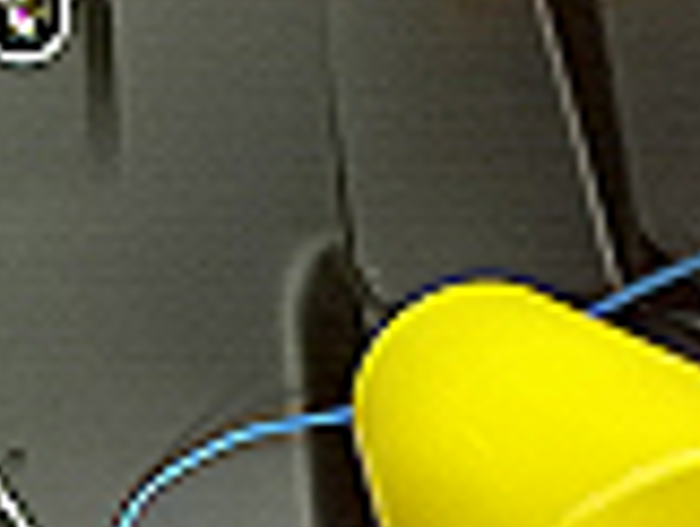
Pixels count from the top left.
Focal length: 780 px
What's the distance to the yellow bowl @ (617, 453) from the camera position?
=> roughly 135 millimeters
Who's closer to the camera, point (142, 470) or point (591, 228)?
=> point (142, 470)
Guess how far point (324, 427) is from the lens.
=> roughly 415 millimeters
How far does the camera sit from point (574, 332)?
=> roughly 186 millimeters
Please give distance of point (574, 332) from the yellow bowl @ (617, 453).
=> roughly 55 millimeters
